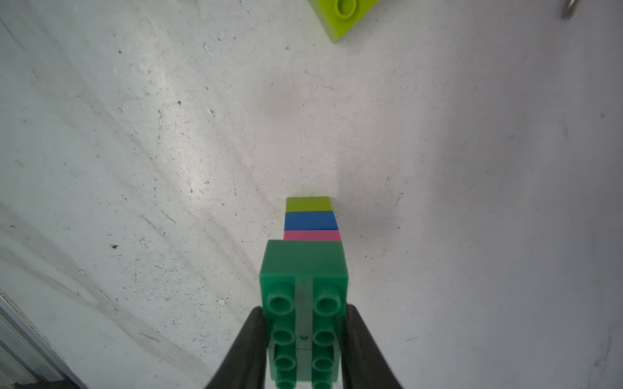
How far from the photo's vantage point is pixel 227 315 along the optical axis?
20.7 cm

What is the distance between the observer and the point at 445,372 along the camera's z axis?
0.262m

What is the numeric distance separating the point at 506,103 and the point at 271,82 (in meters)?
0.146

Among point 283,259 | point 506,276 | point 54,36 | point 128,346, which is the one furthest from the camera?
point 128,346

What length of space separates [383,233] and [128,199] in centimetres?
19.0

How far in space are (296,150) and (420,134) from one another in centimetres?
8.1

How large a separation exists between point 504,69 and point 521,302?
21.2cm

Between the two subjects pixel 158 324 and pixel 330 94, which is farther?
pixel 158 324

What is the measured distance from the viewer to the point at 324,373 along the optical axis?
0.322ft

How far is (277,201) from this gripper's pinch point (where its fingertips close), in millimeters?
81

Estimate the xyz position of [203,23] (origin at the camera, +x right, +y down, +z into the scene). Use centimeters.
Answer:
(-5.2, -8.4, 11.4)

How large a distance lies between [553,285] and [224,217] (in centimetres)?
30.5

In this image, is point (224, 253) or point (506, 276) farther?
point (506, 276)

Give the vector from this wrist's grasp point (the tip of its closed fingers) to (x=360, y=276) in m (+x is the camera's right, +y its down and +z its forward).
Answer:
(0.049, 0.017, 0.097)

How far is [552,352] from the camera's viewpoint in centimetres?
25.2

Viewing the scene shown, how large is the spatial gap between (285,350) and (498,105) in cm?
17.8

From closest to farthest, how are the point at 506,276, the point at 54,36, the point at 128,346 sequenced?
the point at 54,36 < the point at 506,276 < the point at 128,346

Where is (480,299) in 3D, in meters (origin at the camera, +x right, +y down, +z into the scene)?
(0.172, 0.095, 0.210)

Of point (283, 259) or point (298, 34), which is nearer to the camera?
point (283, 259)

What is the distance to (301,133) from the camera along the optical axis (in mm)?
139

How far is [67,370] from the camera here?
0.235 meters

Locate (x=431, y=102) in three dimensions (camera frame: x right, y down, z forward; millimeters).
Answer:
(79, -53, 134)

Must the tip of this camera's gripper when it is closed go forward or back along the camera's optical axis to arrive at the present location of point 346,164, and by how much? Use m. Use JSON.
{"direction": "forward", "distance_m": 0.053}

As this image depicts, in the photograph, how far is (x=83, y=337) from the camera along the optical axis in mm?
214

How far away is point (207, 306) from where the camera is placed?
20.1 centimetres

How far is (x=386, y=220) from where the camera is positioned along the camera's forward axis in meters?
0.169

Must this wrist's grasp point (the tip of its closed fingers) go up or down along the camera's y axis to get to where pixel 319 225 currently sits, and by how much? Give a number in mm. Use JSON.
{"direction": "up", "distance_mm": 33}
